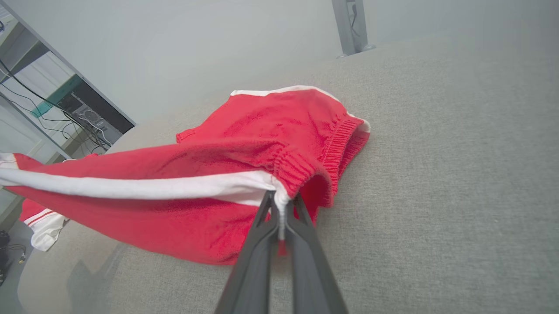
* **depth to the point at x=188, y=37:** 665 millimeters
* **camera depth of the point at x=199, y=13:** 606 millimeters
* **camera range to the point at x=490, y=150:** 169 millimeters
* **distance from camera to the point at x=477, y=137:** 181 millimeters
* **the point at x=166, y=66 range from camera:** 759 millimeters
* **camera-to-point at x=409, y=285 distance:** 144 millimeters
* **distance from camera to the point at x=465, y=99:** 210 millimeters
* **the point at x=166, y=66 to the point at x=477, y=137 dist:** 889 millimeters
